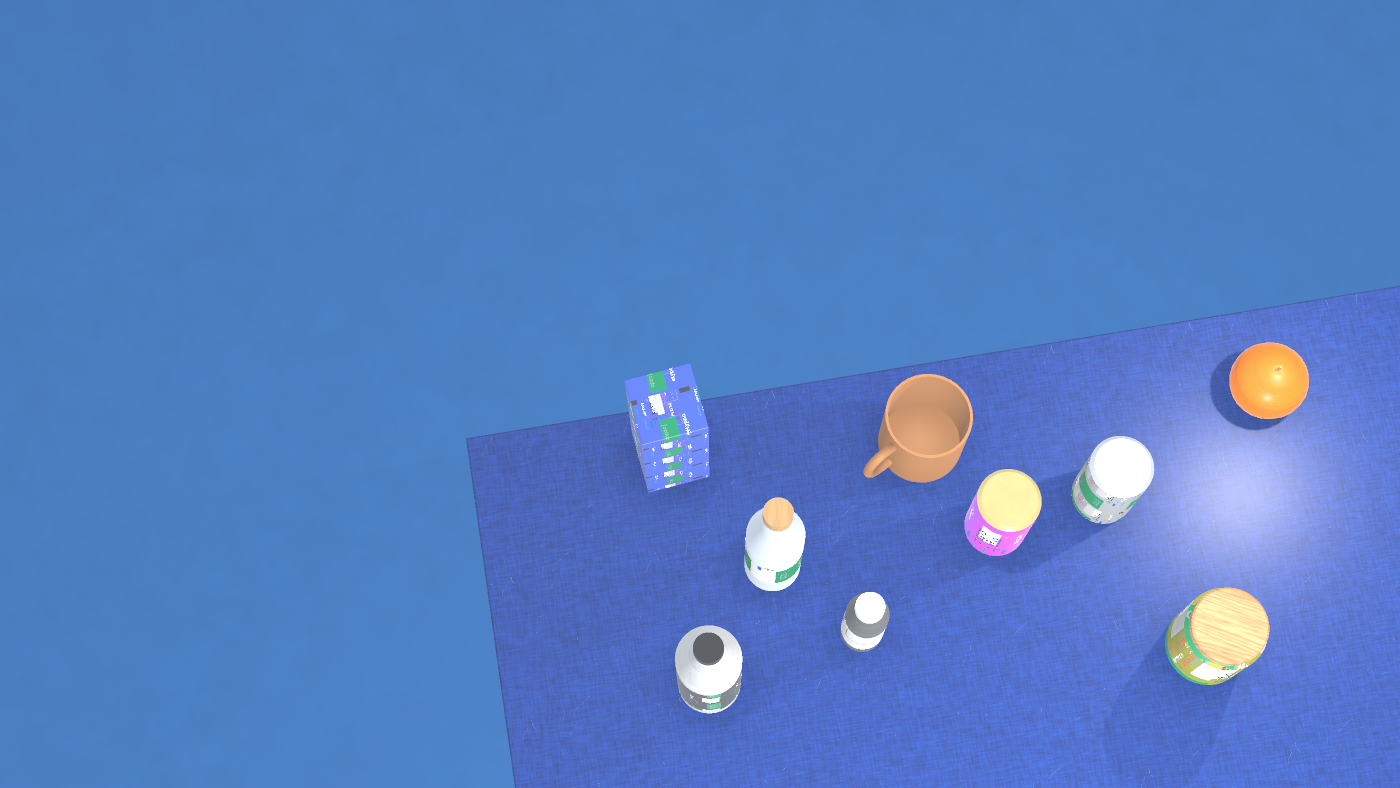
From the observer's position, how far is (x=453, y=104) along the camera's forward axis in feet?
11.008

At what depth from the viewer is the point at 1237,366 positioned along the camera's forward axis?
2.207m

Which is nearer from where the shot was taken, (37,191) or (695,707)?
(695,707)

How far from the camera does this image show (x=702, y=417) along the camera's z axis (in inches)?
80.72

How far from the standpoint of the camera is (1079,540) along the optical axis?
2207 mm

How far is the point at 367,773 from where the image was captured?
303.9 cm

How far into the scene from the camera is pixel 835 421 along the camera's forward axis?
224.8cm

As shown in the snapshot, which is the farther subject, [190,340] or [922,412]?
[190,340]

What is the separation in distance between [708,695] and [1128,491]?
47.7 cm

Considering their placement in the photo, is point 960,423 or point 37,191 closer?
point 960,423

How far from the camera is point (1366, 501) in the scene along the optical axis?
7.273 ft

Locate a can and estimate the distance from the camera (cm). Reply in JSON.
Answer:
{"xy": [1112, 479], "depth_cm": 210.0}

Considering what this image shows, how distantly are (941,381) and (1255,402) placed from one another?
34.0 cm

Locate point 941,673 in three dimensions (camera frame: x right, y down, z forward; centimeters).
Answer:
(25.5, 29.5, 216.6)

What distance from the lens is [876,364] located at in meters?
3.219

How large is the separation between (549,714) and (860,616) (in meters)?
0.355

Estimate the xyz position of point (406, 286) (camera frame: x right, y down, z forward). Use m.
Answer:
(-0.466, -0.171, 3.263)

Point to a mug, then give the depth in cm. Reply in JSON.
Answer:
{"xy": [922, 429], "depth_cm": 224.0}

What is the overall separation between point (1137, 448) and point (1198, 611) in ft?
0.580
